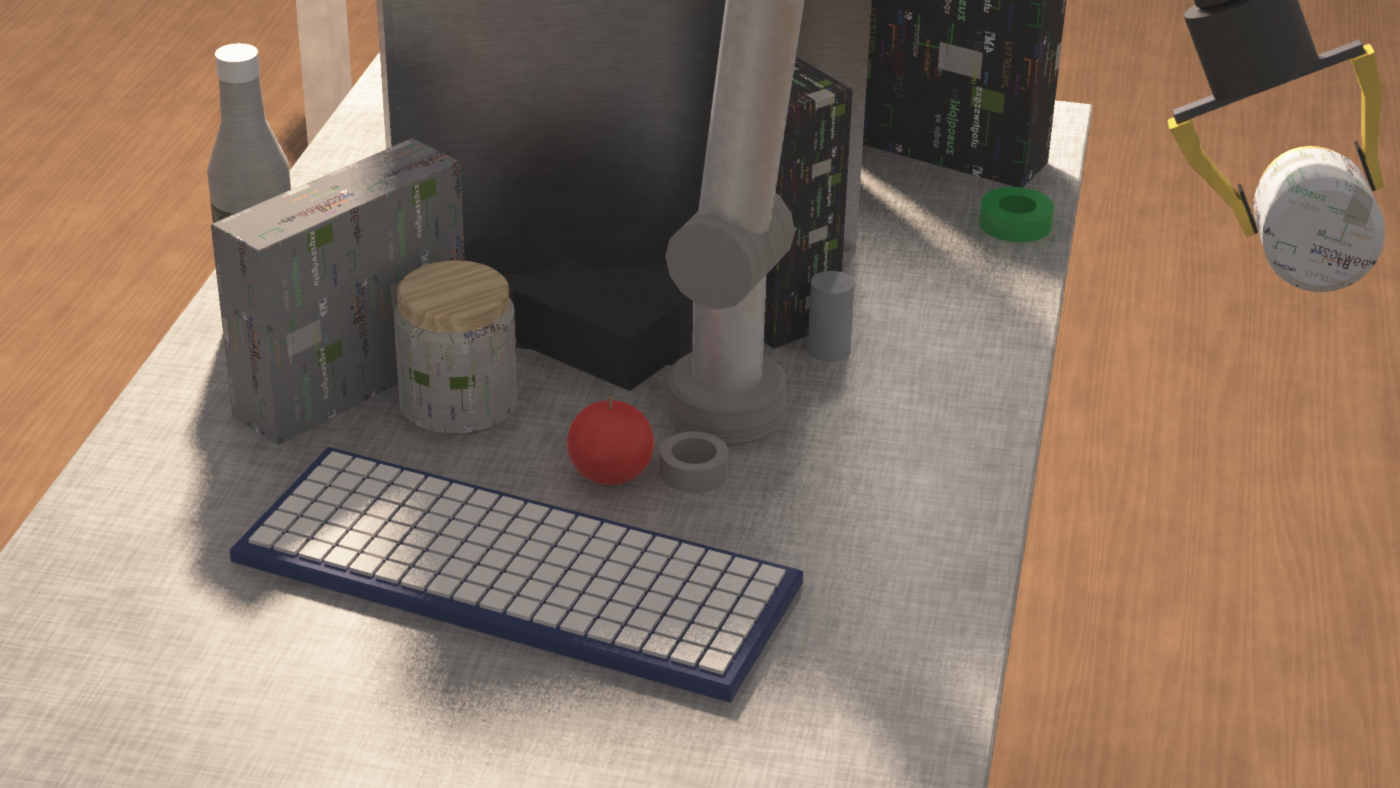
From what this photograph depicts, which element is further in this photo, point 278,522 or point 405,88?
point 405,88

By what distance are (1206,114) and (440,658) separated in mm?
2460

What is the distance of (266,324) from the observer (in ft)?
5.299

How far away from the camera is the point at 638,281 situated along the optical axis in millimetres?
1871

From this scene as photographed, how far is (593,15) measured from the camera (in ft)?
5.787

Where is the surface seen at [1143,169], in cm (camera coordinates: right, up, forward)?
(66.5, 33.7, 350.6)

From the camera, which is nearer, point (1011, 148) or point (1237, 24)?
point (1237, 24)

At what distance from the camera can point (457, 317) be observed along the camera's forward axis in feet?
5.346

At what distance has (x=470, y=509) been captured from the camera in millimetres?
1583

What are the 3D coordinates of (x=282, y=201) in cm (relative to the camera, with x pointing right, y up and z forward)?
(-29.3, 13.5, 164.0)

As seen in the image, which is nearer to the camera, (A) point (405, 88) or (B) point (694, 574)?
(B) point (694, 574)

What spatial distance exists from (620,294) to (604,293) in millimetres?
12

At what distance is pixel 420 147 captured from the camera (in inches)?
67.37

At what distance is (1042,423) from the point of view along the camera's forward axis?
1.715m

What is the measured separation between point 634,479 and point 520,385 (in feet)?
0.483

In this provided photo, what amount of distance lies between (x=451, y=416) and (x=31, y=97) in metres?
2.206

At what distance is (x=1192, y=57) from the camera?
3.835 m

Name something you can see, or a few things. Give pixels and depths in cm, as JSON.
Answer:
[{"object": "cylinder", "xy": [830, 316], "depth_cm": 175.4}, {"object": "jar", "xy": [1318, 219], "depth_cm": 137.7}]
